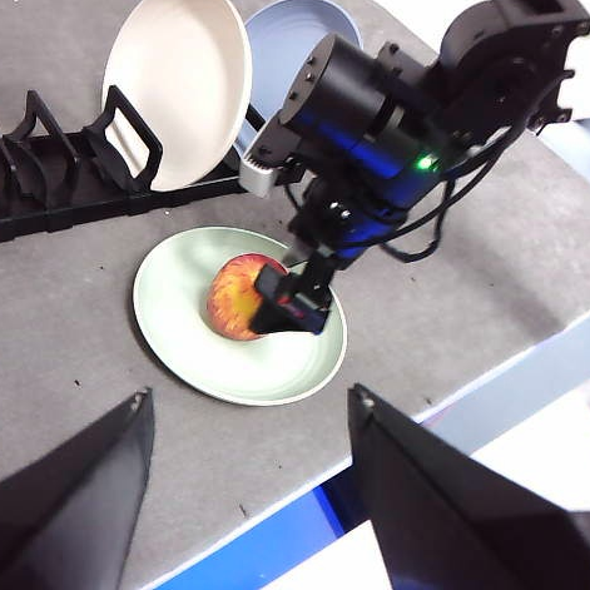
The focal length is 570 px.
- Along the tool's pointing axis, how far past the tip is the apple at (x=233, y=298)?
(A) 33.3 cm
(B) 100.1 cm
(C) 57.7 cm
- (A)
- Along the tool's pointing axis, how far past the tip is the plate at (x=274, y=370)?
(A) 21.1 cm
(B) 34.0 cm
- (B)
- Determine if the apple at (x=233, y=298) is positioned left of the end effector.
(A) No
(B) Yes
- (B)
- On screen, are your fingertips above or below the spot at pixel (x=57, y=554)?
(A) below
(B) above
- (B)
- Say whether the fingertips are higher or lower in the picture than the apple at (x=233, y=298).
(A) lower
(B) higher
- (A)
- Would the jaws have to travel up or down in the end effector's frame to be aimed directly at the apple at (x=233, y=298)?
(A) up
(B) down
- (B)
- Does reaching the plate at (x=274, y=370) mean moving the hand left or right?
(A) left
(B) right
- (B)
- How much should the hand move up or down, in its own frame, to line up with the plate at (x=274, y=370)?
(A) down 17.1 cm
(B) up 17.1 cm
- (A)
